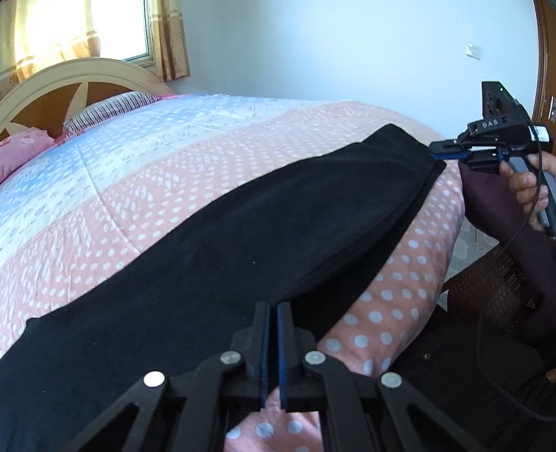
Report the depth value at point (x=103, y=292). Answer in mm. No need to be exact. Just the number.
157
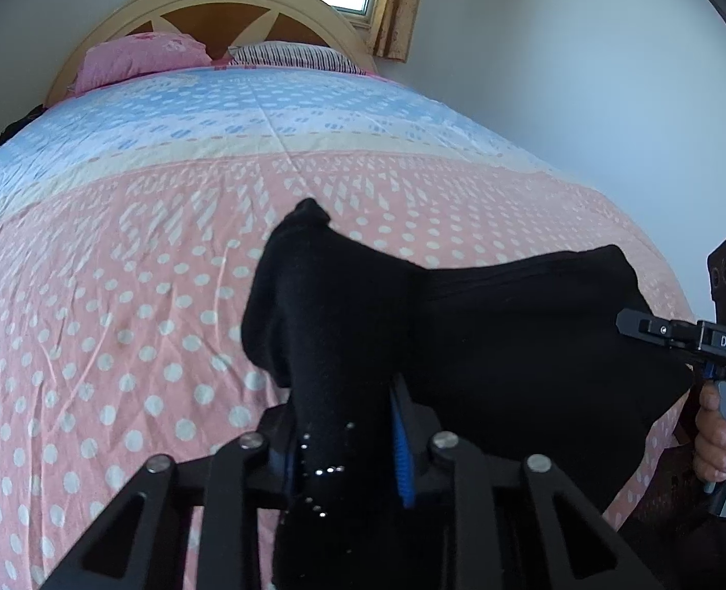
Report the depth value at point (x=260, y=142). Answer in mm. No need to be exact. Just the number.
335
